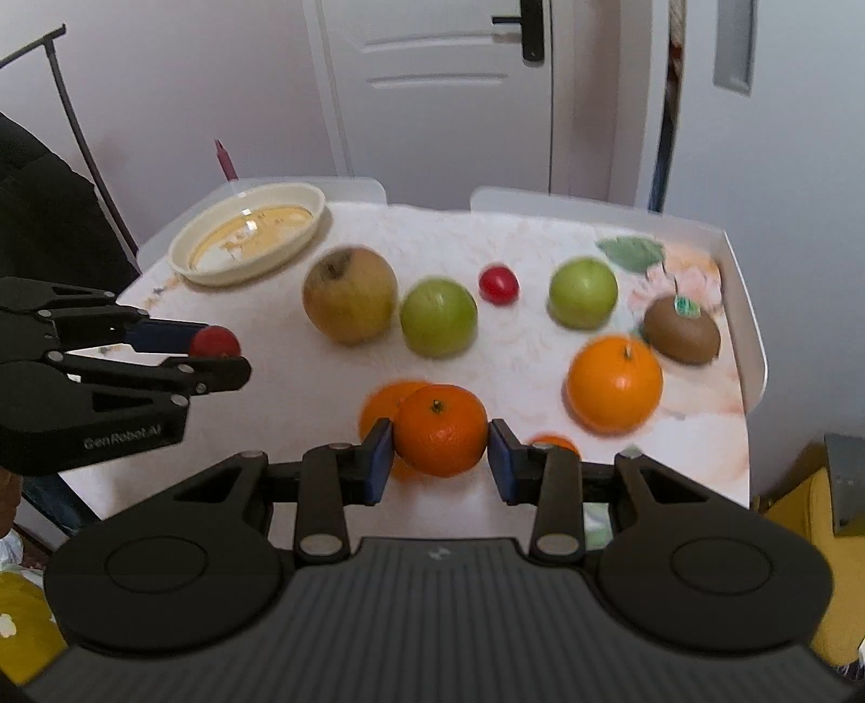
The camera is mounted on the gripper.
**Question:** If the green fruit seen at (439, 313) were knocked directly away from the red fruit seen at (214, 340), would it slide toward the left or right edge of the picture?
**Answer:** Right.

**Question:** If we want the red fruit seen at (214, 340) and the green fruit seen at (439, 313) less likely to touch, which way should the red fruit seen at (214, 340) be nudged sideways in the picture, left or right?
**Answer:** Left.

